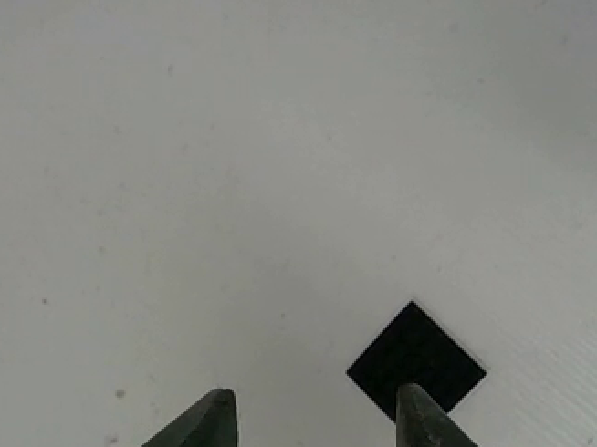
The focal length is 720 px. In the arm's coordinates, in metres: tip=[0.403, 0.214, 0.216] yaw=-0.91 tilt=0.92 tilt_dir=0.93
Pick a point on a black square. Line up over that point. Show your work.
Black square: pixel (413, 351)
Going straight down, the gripper lands at: (466, 352)
Offset right in the picture ≈ -0.024 m
Offset up in the picture ≈ 0.000 m
Picture right, in the arm's axes = (cos(yaw), sin(yaw)) = (cos(-0.91), sin(-0.91)) = (0.614, -0.790)
Picture up, in the arm's axes = (-sin(yaw), cos(yaw)) = (0.790, 0.614)
Move = offset right × picture right + offset up × picture up = -0.024 × (0.614, -0.790) + 0.000 × (0.790, 0.614) = (-0.015, 0.019) m
Target = tip + move = (0.403, 0.214) + (-0.015, 0.019) = (0.388, 0.233) m
Length of the move = √((-0.015)² + 0.019²) = 0.024 m
Already lined up (within 0.02 m)? 0.024 ≥ 0.02, so no
